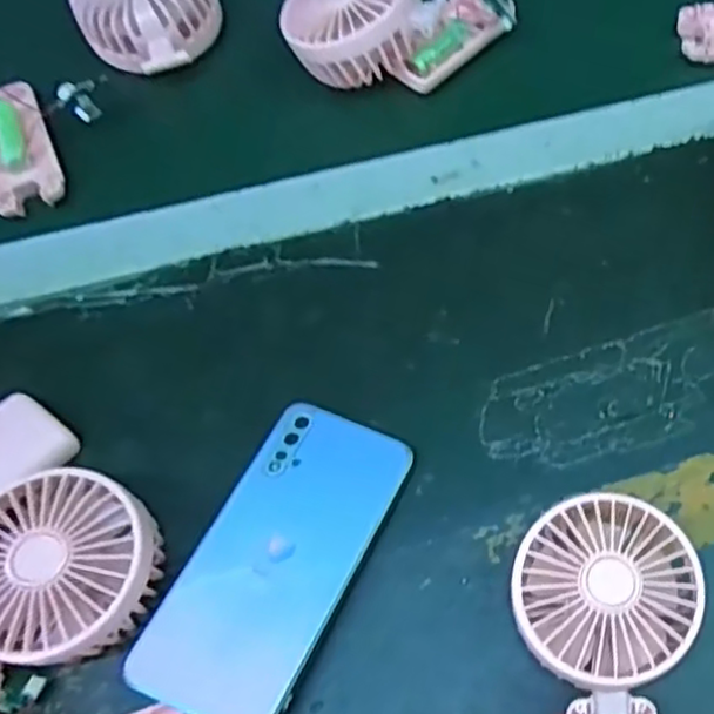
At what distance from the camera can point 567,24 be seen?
0.835 metres

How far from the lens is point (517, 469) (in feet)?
1.392

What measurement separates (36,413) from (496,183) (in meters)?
0.289

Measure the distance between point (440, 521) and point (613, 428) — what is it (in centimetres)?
10.8

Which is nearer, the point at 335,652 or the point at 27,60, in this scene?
the point at 335,652

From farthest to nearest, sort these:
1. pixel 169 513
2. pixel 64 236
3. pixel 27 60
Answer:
pixel 27 60 > pixel 64 236 > pixel 169 513

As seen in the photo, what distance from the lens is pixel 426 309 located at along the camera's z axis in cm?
47.8

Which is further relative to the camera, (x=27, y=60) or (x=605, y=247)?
(x=27, y=60)

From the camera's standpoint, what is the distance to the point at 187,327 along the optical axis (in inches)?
19.51

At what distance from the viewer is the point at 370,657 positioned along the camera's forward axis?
394mm

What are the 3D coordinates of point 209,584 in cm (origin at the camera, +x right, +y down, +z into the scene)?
(-6.7, 11.1, 41.1)

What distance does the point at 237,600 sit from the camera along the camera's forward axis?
0.405 metres

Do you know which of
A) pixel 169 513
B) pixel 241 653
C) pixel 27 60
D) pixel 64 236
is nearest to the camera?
pixel 241 653

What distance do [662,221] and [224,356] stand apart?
0.272 metres

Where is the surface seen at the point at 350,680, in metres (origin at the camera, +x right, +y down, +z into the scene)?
(-0.001, 0.156, 0.390)

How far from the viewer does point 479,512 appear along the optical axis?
419 mm

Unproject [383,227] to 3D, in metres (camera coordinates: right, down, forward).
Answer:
(0.020, -0.079, 0.500)

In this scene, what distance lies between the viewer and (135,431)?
47.5 cm

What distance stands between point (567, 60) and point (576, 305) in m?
0.502

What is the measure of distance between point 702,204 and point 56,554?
0.399 metres

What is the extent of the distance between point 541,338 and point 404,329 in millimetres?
80

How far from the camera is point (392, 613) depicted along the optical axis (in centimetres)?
40.3
